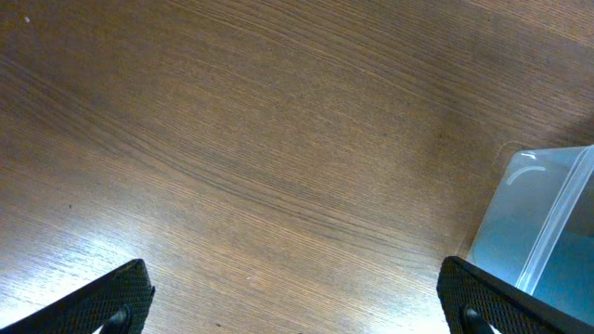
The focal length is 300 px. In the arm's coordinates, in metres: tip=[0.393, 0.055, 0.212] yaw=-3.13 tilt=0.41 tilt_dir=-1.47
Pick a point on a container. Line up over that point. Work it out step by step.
Container: at (533, 245)
Going straight down, the gripper lands at: (304, 190)
Offset right in the picture ≈ 0.162 m
Offset up in the picture ≈ -0.025 m
Picture right, in the arm's axes = (cos(yaw), sin(yaw)) = (cos(-3.13), sin(-3.13)) = (-1.000, -0.012)
Picture up, in the arm's axes = (-sin(yaw), cos(yaw)) = (0.012, -1.000)
Move = offset right · picture right + offset up · picture up = 0.162 · (-1.000, -0.012) + (-0.025) · (0.012, -1.000) = (-0.162, 0.023) m
Target = tip + move = (0.393, 0.055) + (-0.162, 0.023) = (0.231, 0.078) m
Distance to move = √((-0.162)² + 0.023²) = 0.164 m
Already lined up (within 0.02 m)? 0.164 ≥ 0.02, so no
